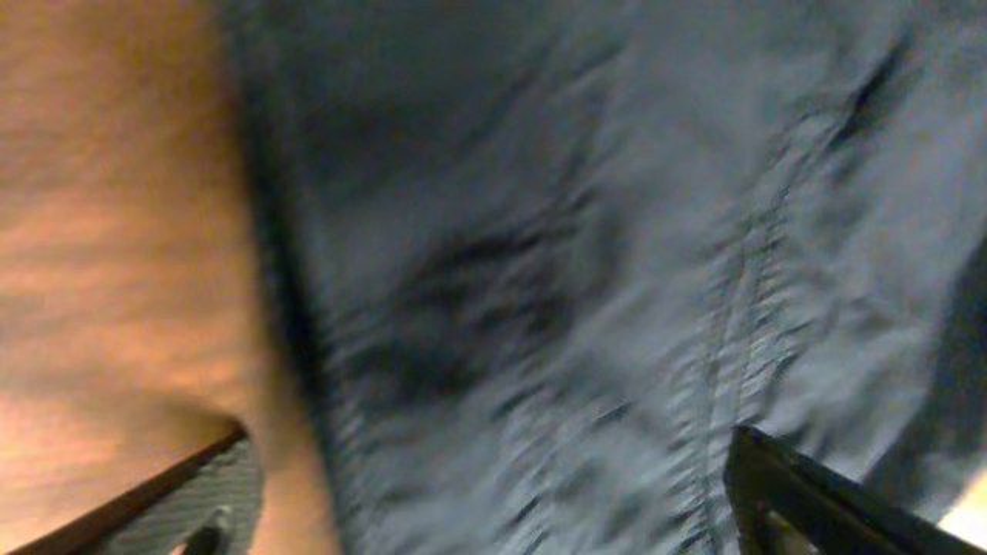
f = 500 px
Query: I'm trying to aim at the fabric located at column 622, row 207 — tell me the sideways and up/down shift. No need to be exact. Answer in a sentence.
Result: To face the fabric located at column 622, row 207 head-on, the hand should translate 3 centimeters to the right and 3 centimeters up.
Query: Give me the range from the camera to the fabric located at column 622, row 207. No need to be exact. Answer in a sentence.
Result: In this image, the depth of the fabric located at column 622, row 207 is roughly 12 centimeters.
